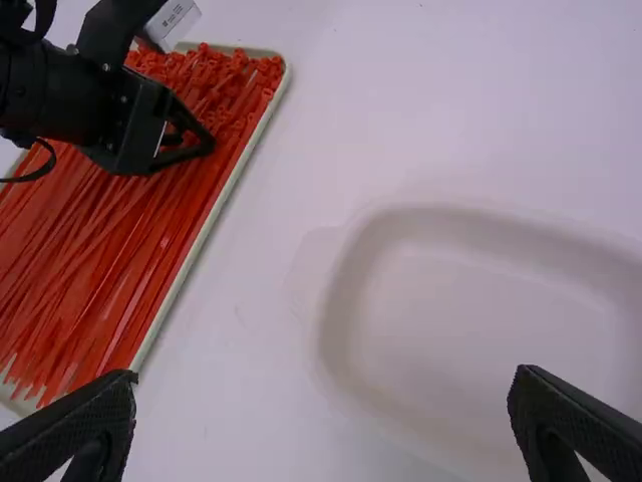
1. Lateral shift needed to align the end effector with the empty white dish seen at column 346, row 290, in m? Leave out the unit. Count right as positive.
+0.014
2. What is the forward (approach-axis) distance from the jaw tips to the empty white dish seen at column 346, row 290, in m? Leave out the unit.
0.150
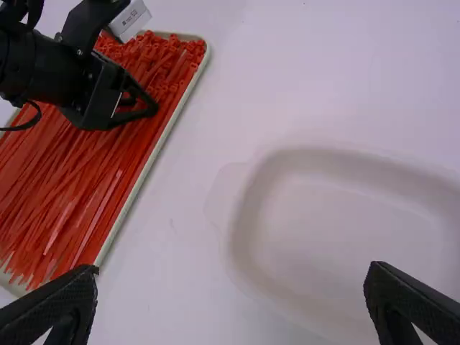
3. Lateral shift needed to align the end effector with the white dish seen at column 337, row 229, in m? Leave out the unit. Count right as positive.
+0.094
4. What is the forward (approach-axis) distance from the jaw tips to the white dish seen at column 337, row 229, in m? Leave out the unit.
0.135
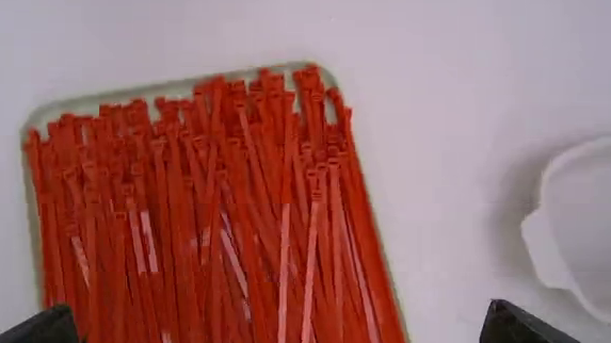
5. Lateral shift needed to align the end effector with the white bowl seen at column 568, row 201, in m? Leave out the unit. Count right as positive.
+0.260
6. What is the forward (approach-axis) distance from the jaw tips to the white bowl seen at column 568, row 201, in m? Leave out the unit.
0.251
